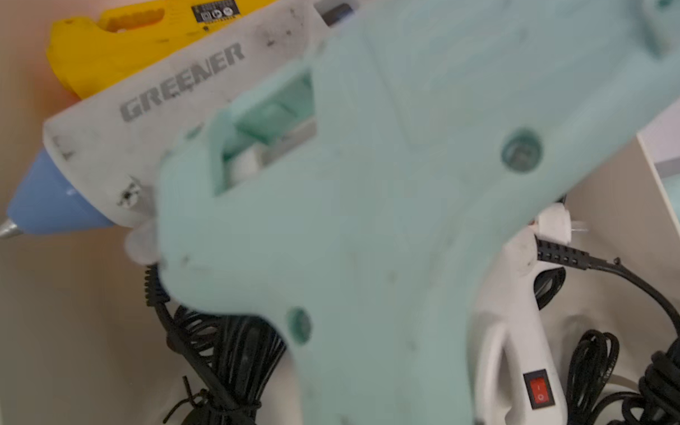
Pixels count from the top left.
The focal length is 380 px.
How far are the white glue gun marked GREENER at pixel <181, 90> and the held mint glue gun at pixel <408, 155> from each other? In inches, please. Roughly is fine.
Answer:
4 inches.
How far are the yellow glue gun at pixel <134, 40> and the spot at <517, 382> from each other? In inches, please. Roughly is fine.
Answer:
9 inches.
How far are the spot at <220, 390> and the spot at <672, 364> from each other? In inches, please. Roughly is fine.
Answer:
7 inches.
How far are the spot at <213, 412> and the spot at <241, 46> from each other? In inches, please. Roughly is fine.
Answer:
5 inches.
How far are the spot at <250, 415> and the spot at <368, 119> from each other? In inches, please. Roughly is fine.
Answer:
6 inches.
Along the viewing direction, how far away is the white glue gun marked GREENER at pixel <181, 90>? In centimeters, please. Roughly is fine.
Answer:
13 centimeters.
